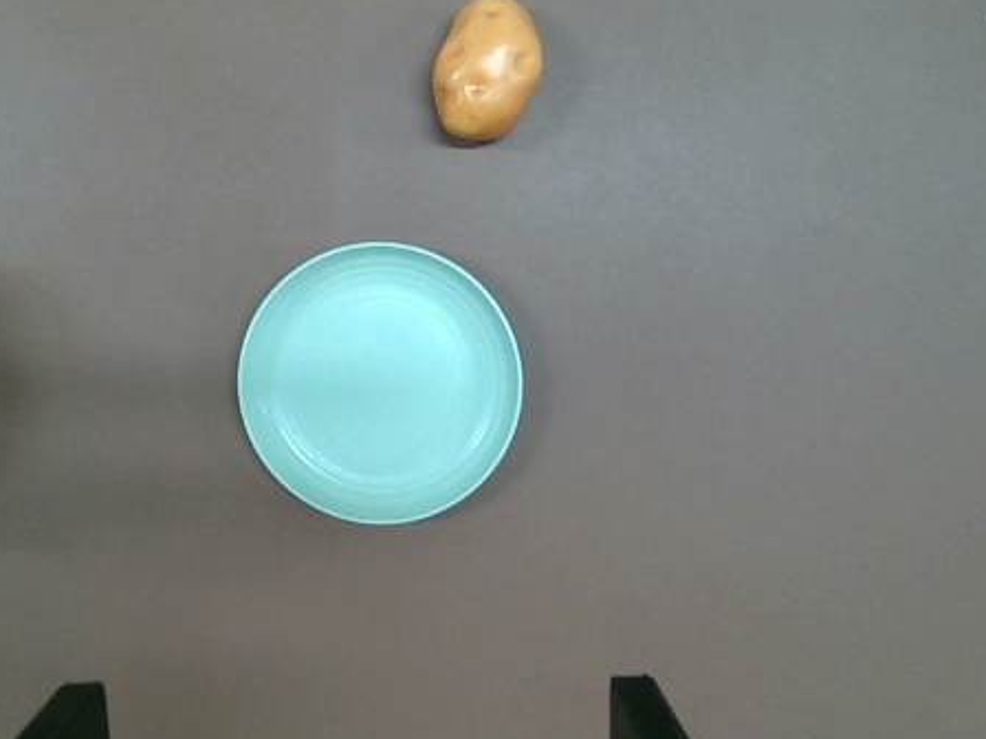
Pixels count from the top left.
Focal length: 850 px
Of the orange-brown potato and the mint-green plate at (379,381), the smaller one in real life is the orange-brown potato.
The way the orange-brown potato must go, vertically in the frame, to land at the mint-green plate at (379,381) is down.
